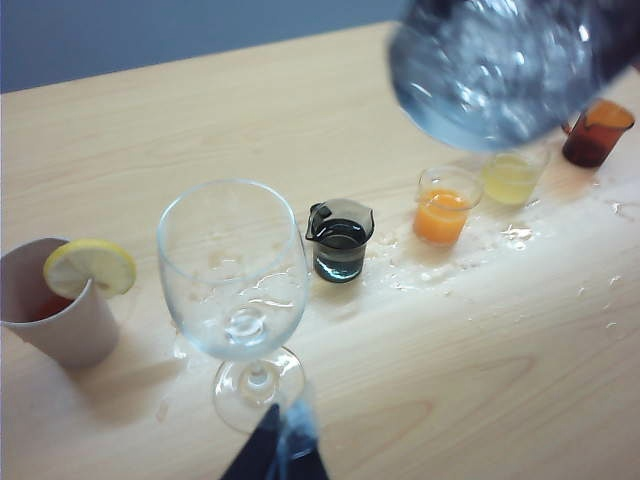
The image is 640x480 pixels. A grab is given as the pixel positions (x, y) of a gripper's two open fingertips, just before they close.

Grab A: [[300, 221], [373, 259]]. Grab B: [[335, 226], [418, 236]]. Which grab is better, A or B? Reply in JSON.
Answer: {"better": "A", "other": "finger_hits_object"}

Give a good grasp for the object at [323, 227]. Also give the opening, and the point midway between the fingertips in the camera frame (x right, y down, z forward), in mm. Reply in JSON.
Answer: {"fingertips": [[297, 237], [381, 244]], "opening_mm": 80, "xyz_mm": [10, 0, 428]}

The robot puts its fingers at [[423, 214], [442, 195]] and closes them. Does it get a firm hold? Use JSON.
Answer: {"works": false, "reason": "finger_hits_object"}

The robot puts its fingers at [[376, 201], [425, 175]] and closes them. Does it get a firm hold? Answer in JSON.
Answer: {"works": false, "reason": "slips"}

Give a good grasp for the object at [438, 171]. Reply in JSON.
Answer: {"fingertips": [[406, 224], [468, 192]]}

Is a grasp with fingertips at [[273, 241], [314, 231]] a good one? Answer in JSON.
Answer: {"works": false, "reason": "blocked"}

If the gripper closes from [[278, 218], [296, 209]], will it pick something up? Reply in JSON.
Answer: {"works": true}

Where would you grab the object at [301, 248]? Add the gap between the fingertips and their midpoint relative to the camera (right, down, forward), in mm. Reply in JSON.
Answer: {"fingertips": [[270, 241], [310, 215]], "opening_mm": 54, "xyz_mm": [-39, -14, 472]}

